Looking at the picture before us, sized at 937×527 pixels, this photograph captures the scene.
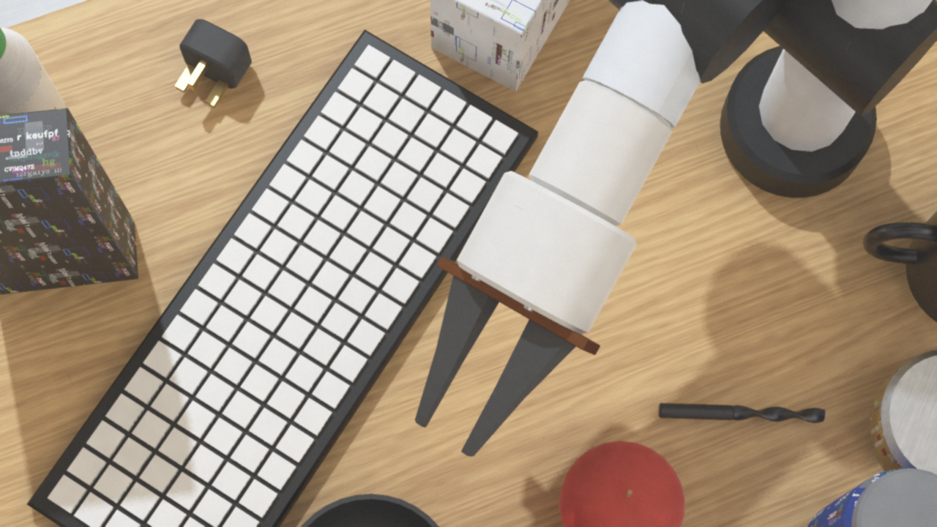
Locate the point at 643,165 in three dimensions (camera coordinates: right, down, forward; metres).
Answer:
(0.089, -0.050, 0.821)

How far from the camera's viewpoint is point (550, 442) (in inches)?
38.04

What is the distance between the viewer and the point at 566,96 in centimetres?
103.1

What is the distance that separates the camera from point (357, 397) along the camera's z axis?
0.958 metres

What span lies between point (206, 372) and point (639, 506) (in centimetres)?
26.8

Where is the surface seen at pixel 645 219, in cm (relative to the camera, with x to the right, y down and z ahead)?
(11.0, -2.8, 100.8)

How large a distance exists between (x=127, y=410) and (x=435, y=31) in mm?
300

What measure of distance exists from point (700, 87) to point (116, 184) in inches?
14.75

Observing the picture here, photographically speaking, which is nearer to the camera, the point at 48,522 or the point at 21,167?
the point at 21,167

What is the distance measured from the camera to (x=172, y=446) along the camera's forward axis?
3.101ft

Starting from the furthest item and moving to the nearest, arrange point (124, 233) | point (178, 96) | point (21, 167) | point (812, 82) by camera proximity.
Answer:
point (178, 96)
point (124, 233)
point (812, 82)
point (21, 167)

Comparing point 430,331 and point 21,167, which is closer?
point 21,167

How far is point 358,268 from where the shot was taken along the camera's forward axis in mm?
981

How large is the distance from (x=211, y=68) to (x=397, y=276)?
177 millimetres

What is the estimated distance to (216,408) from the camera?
95.2 centimetres

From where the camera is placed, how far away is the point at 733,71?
40.85 inches

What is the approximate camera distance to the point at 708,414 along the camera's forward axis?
96.4 cm
